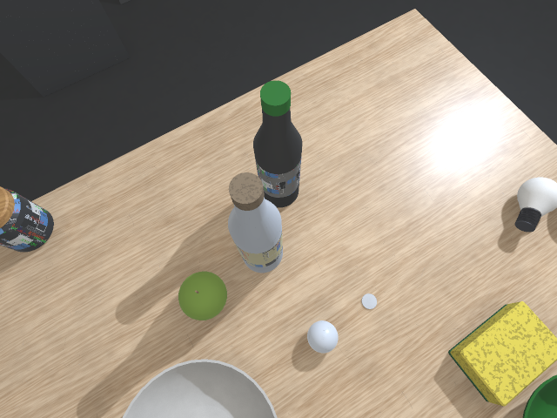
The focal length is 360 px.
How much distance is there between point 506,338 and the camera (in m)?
0.44

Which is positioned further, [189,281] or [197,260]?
[197,260]

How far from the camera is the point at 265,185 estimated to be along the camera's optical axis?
491 millimetres

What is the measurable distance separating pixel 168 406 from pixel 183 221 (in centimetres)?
24.9

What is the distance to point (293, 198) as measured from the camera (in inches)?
21.36

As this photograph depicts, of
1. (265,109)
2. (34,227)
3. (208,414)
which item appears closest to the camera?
(265,109)

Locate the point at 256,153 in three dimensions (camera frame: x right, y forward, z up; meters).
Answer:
(-0.027, 0.427, 0.066)

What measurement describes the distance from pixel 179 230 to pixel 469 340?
0.42m

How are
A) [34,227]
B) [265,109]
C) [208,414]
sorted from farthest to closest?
[34,227]
[208,414]
[265,109]

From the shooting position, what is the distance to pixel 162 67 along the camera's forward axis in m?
1.72

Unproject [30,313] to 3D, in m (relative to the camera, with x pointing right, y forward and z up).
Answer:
(-0.349, 0.503, -0.147)

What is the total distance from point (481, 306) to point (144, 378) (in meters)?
0.47

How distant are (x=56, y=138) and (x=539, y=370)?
1819mm

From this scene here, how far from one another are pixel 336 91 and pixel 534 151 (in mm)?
336

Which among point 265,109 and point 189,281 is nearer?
point 265,109

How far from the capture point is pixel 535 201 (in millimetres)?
501

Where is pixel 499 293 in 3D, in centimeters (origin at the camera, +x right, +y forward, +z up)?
(30.8, 49.9, -11.7)

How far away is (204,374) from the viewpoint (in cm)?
44.9

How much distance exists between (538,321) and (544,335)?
1.7 cm

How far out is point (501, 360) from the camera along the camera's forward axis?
43.3 centimetres

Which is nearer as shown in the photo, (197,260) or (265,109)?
(265,109)

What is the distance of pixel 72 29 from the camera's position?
4.892ft

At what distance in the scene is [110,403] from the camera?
460 mm
